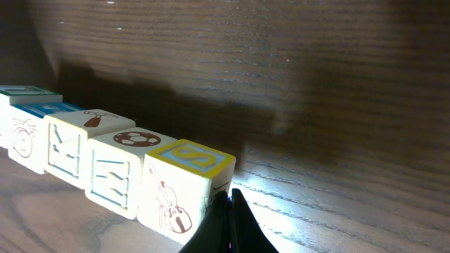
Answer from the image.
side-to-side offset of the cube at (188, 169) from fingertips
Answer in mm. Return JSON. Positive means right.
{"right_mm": -12}

